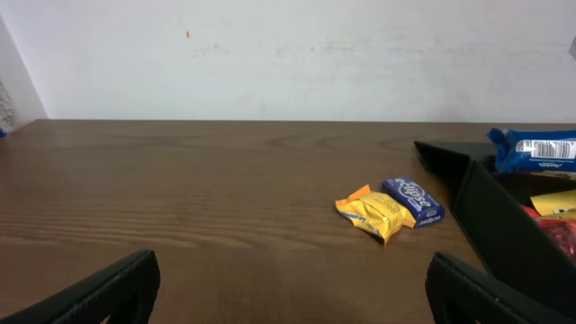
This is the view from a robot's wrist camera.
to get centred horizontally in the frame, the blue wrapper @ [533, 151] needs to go left.
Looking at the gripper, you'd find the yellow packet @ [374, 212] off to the right in this shot.
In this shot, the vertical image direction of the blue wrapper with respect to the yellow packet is up.
